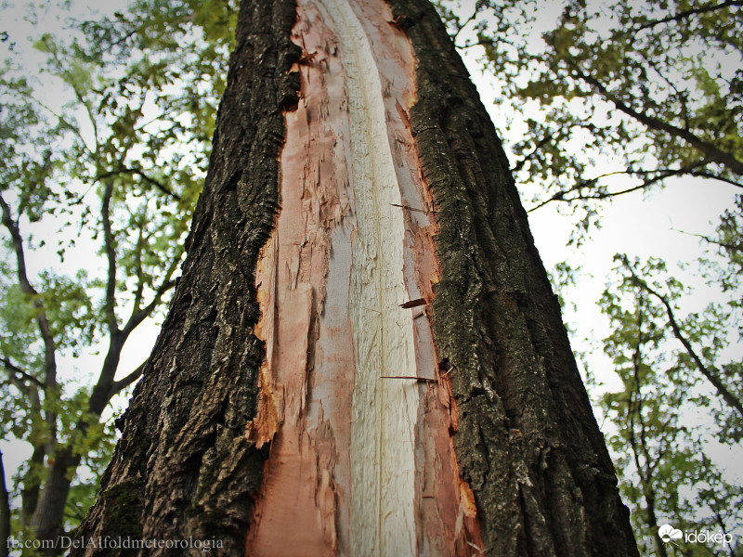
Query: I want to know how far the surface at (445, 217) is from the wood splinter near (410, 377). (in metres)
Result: That's roughly 0.237 metres.
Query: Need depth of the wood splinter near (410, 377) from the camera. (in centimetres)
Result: Looks like 63.1 centimetres.
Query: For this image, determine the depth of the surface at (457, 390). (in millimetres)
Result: Estimated at 607 millimetres.
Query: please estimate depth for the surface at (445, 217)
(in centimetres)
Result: Maybe 73.2 centimetres.
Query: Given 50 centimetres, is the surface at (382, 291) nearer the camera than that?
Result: no
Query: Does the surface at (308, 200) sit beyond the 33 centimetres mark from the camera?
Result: yes
